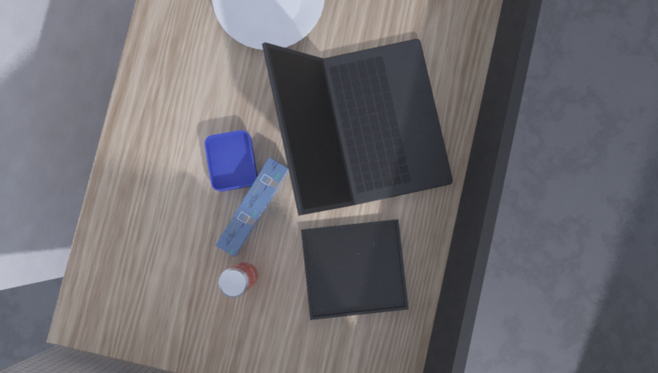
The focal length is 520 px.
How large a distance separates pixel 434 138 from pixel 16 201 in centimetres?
108.1

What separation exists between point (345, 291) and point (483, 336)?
882 millimetres

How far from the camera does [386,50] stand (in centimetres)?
107.0

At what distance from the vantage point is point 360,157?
1054 millimetres

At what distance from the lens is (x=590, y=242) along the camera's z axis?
1.750 metres

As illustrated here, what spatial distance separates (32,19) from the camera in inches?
49.37

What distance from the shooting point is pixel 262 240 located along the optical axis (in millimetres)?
1055

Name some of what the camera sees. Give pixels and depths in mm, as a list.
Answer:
- box (252, 207): 1021 mm
- tray (354, 269): 1049 mm
- laptop (357, 124): 1058 mm
- can (237, 280): 917 mm

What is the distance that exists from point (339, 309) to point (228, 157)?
38.1cm

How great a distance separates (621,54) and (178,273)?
5.346 ft

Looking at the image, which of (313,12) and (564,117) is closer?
(313,12)

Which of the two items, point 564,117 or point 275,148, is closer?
point 275,148

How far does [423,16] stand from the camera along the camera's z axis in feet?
3.565

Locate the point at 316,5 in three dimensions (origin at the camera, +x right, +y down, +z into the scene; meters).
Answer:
(-0.026, -0.372, 1.070)

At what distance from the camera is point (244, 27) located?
107.5 cm

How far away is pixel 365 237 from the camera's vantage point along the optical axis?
3.456 ft

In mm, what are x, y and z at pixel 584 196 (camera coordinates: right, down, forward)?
(863, 35, 1759)

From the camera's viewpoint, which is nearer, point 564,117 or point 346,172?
point 346,172
